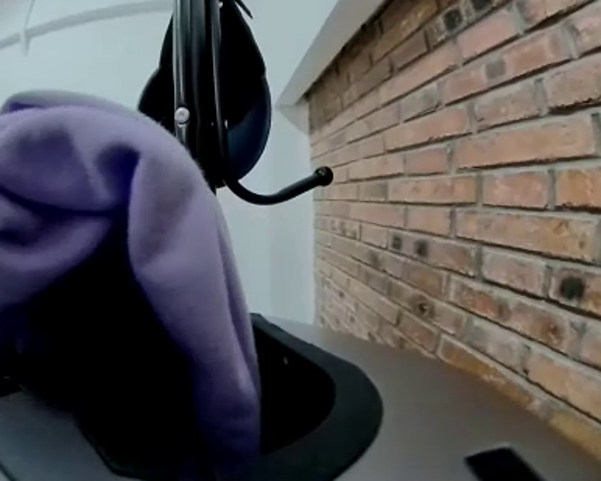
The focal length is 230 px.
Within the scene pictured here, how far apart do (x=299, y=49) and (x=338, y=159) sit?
1.203ft

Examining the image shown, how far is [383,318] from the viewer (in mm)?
625

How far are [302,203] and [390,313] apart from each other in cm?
57.5

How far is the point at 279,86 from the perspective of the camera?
76.1 cm

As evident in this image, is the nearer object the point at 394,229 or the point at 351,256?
the point at 394,229

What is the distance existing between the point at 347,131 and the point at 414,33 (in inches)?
13.62

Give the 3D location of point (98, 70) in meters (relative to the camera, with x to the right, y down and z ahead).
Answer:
(-0.959, -0.846, 0.688)

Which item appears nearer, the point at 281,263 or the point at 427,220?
the point at 427,220

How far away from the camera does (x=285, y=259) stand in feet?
3.42

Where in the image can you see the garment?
(73, 224)

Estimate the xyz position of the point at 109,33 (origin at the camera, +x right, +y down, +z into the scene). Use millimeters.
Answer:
(-924, -1083, 656)

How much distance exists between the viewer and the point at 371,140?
0.60 meters

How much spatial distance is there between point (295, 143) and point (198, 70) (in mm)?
861

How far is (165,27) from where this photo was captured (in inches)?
29.90

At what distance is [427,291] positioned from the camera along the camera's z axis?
1.592 feet

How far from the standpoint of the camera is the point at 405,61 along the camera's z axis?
1.385ft

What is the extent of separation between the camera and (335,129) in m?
0.76

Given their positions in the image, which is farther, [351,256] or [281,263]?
[281,263]
